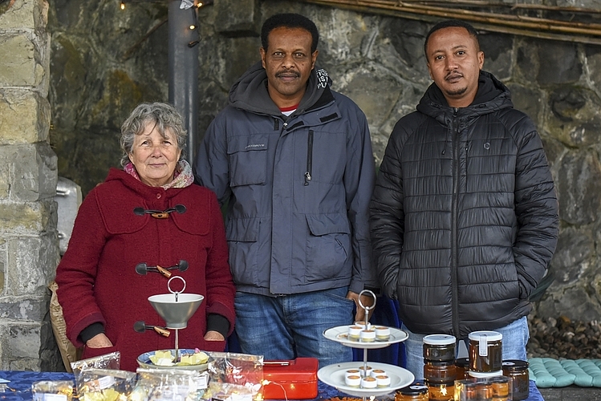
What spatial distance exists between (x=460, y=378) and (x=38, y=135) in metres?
1.89

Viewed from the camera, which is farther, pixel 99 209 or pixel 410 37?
pixel 410 37

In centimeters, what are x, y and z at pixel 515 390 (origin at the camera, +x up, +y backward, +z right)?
(-51, -209, 57)

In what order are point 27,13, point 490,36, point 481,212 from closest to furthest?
point 481,212, point 27,13, point 490,36

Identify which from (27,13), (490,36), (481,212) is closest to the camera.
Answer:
(481,212)

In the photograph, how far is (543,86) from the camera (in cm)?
457

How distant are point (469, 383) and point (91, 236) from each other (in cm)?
131

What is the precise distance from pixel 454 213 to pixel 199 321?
91 cm

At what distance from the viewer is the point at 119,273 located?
2.58 metres

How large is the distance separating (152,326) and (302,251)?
62 centimetres

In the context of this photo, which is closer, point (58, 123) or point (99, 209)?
point (99, 209)

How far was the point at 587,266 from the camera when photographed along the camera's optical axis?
182 inches

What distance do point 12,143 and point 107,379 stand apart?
136 cm

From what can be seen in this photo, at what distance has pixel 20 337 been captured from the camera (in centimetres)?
310

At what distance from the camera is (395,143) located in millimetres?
2703

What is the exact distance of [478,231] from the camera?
249cm

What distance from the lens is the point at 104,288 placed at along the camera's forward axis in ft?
8.48

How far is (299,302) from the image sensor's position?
2.82 metres

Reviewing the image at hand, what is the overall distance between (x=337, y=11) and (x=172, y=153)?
7.73ft

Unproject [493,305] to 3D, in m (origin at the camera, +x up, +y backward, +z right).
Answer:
(-0.33, -2.48, 0.61)

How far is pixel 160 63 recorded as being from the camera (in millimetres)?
4809

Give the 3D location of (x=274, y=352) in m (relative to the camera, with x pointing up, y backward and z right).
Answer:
(-0.56, -2.90, -0.10)
